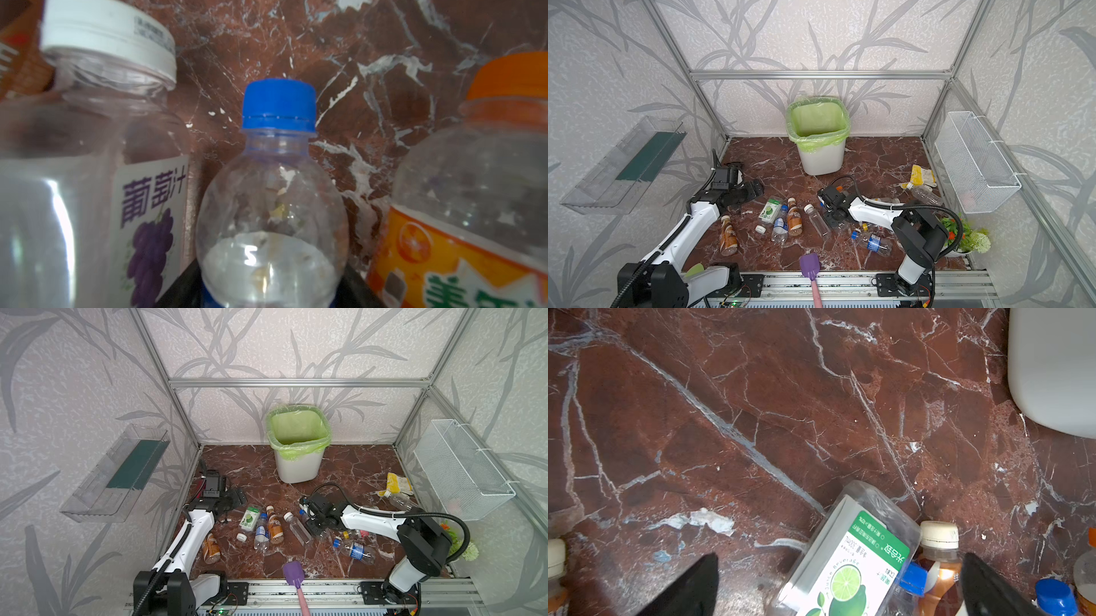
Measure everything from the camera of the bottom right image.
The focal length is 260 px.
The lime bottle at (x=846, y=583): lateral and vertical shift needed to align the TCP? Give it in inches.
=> Right by 0.3 in, down by 3.4 in
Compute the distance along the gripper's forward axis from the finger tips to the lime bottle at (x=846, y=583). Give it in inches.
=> 2.0 in
